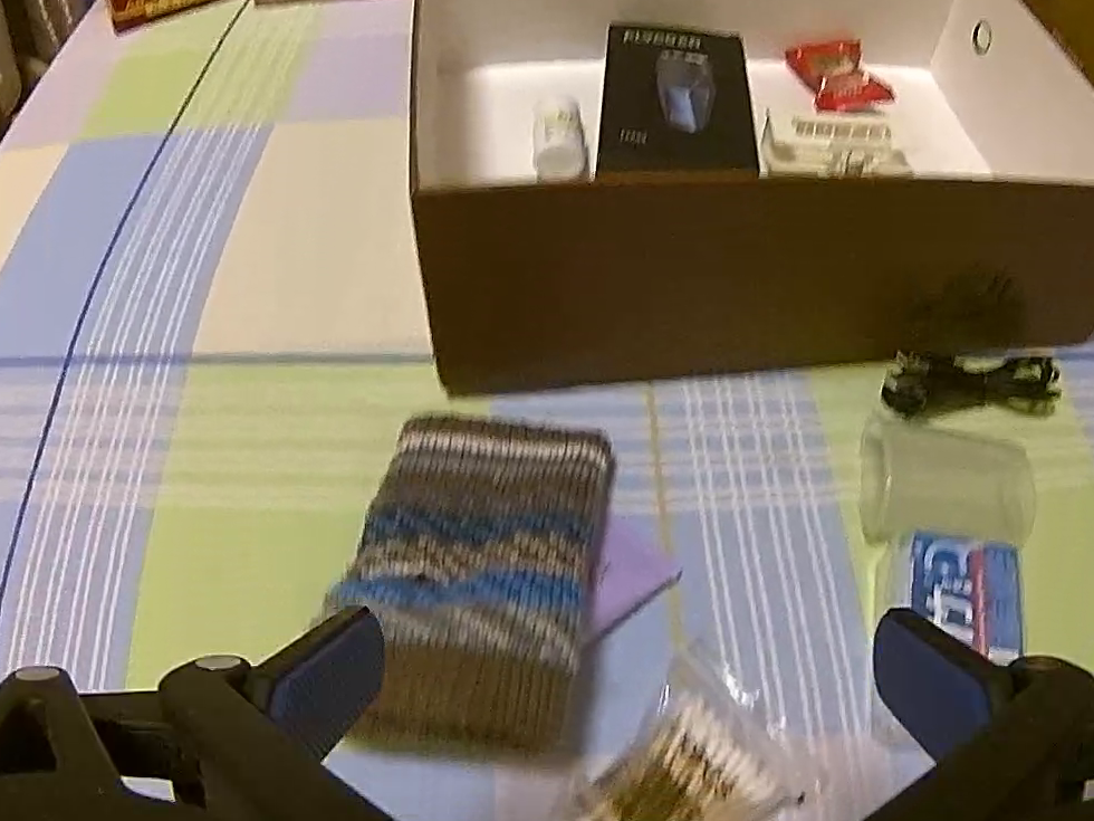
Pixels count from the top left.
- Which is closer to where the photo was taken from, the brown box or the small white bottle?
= brown box
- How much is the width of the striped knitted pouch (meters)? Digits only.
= 0.091
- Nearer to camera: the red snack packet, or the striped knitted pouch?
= striped knitted pouch
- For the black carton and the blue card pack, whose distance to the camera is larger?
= black carton
